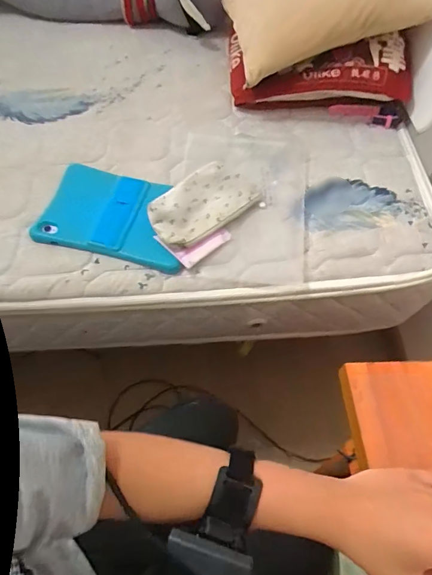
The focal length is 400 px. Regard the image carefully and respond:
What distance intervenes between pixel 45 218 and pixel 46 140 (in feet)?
0.779

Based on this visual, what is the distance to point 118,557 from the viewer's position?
46.6 cm

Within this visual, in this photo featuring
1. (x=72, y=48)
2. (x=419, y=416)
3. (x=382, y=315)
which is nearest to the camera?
(x=419, y=416)

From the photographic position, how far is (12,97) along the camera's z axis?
890mm

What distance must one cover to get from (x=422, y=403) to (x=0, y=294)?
1.954 feet

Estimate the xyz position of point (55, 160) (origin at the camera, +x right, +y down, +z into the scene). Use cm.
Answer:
(-32.8, -26.0, 81.9)

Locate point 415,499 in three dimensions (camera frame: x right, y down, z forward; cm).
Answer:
(14.8, 15.7, 29.7)

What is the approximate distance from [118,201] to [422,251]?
532 mm

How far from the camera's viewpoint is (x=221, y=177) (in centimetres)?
72.6

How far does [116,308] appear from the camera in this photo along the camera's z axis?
652 mm

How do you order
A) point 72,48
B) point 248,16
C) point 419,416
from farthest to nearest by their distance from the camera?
point 72,48
point 248,16
point 419,416

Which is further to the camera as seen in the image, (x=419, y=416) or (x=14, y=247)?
(x=14, y=247)

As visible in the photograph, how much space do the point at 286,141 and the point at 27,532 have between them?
781 millimetres

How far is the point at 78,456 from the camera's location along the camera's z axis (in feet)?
1.044

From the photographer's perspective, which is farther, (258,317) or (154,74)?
(154,74)

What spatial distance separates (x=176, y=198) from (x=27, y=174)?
1.024 feet

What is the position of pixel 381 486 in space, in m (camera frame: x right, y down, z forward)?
(0.129, 0.155, 0.312)

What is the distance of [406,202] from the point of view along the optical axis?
0.732 metres

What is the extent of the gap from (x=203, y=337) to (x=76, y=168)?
0.405m

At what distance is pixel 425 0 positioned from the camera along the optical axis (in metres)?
0.737

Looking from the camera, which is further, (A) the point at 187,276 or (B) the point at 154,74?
(B) the point at 154,74

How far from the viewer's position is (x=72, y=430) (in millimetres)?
322

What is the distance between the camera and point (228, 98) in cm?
91.7
